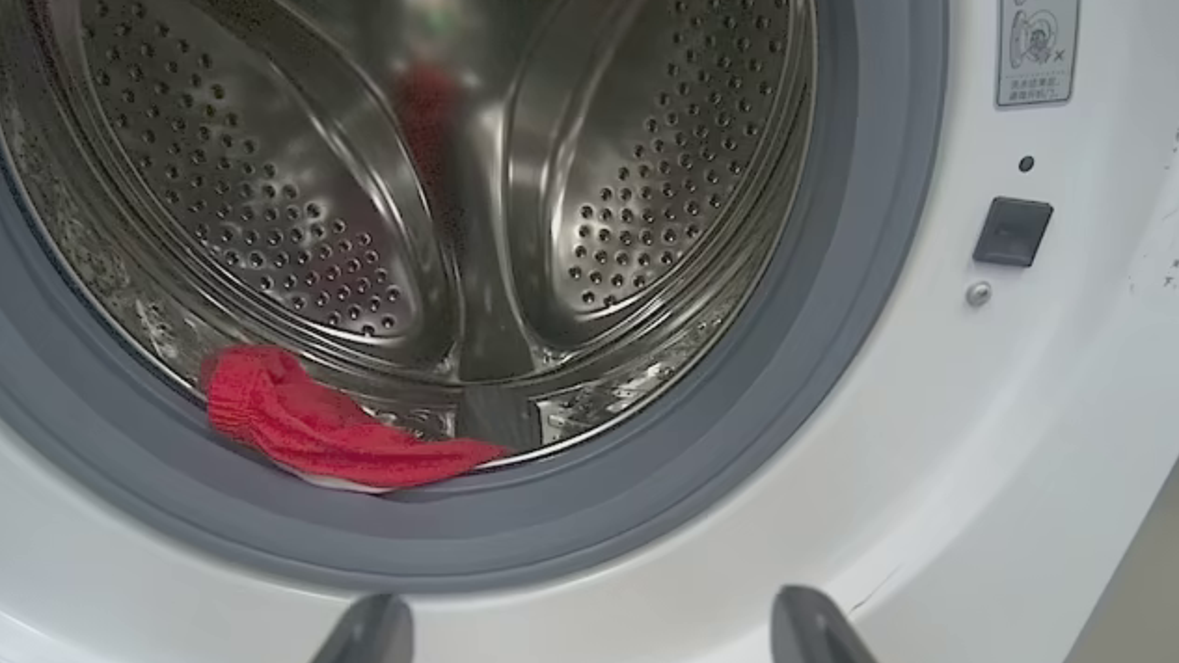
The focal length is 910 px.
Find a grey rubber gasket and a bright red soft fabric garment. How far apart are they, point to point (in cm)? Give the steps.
Grey rubber gasket: at (501, 529), depth ≈ 34.4 cm
Bright red soft fabric garment: at (278, 412), depth ≈ 35.8 cm
Offset across the image ≈ 10.0 cm
Depth offset = 35.8 - 34.4 = 1.4 cm
Total distance = sqrt(offset across the image^2 + depth offset^2) = sqrt(10.0^2 + 1.4^2) = 10.1 cm
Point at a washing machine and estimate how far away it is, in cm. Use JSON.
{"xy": [874, 282], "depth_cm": 29.6}
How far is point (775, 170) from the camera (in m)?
0.325
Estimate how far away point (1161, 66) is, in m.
0.258
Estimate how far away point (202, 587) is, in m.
0.341
